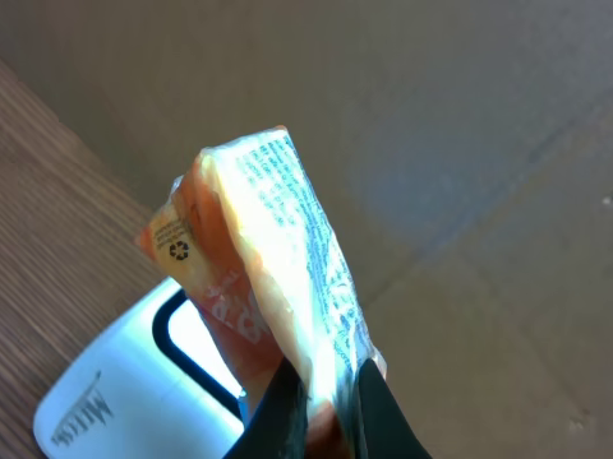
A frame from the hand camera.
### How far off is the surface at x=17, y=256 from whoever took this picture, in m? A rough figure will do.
It's about 0.24 m away.

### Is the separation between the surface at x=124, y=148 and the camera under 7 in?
nope

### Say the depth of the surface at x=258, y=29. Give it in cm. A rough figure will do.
Looks like 26 cm.

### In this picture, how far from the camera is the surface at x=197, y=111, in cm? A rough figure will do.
30 cm or so.

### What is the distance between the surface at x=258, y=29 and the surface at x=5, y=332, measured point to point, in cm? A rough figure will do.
About 21 cm apart.

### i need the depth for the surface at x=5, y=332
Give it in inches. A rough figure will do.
The depth is 8 in.

